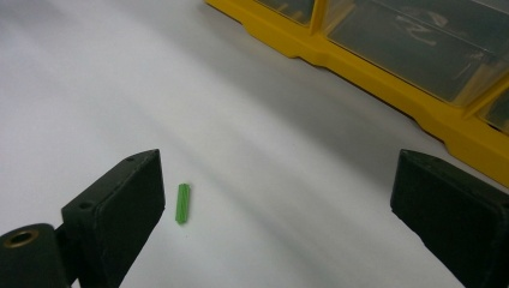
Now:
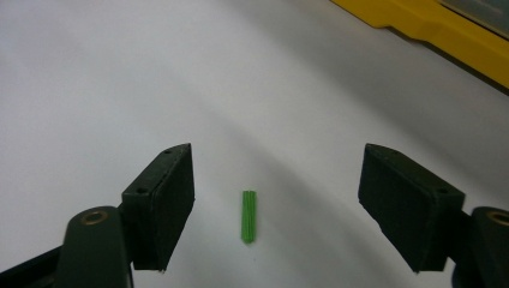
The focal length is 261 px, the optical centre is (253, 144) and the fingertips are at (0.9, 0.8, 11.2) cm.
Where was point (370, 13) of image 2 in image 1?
[283, 47]
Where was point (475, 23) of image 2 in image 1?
[351, 52]
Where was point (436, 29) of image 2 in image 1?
[326, 58]
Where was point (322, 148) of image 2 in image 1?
[246, 152]
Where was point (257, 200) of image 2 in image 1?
[191, 191]
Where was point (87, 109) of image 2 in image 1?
[56, 131]
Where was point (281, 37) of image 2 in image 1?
[217, 68]
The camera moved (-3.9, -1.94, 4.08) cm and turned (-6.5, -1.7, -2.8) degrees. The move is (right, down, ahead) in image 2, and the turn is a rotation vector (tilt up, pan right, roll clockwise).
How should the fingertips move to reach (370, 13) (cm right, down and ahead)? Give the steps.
Match in image 1: (283, 47)
Lens distortion: small
Without the rotation = (283, 47) rotated by (6.5, 1.7, 2.8) degrees = (298, 13)
Shift in x = 298 - 370 = -72 px
Pixels from centre = 298 - 253 = 45 px
Depth = (focal length * move right - pixels from centre * move ahead) / shift = (261 * (-3.9) - 45 * 4.08) / (-72) = (-1017.9 - 183.6) / (-72) = -1201.5 / (-72) = 16.7 cm
Right of the camera ~ 7.6 cm
Down from the camera ~ -8.5 cm
Offset = (right, down, depth) - fingertips = (7.6, -8.5, 16.7) - (0.9, 0.8, 11.2) = (6.7, -9.3, 5.5) cm
Between the fingers? no
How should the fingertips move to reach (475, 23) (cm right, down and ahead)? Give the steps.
Match in image 1: (351, 52)
Lens distortion: small
Without the rotation = (351, 52) rotated by (6.5, 1.7, 2.8) degrees = (370, 21)
Shift in x = 370 - 475 = -105 px
Pixels from centre = 370 - 253 = 117 px
Depth = (focal length * move right - pixels from centre * move ahead) / shift = (261 * (-3.9) - 117 * 4.08) / (-105) = (-1017.9 - 477.36) / (-105) = -1495.26 / (-105) = 14.2 cm
Right of the camera ~ 12.2 cm
Down from the camera ~ -6.7 cm
Offset = (right, down, depth) - fingertips = (12.2, -6.7, 14.2) - (0.9, 0.8, 11.2) = (11.3, -7.5, 3.0) cm
Between the fingers? no
